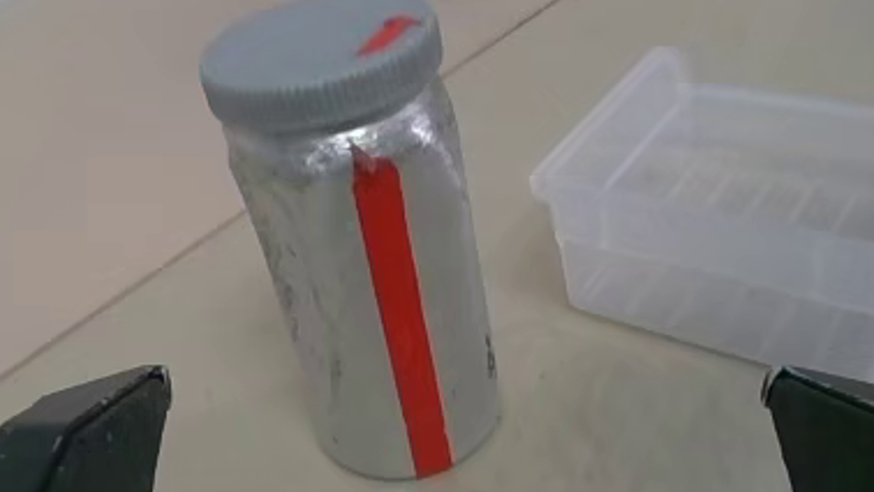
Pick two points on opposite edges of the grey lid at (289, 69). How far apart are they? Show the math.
Physical size ≈ 5.0 cm
Edges: (201, 87), (439, 39)
Size in pixels = sqrt((439 - 201)^2 + (87 - 39)^2) = 243 px
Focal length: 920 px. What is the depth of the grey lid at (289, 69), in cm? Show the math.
Distance = focal length * physical size / size in pixels = 920 * 5.0 / 243 = 18.9 cm
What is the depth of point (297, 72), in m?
0.184
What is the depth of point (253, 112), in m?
0.186
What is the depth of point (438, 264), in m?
0.211
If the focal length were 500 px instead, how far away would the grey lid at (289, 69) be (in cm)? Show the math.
Distance = focal length * physical size / size in pixels = 500 * 5.0 / 243 = 10.3 cm
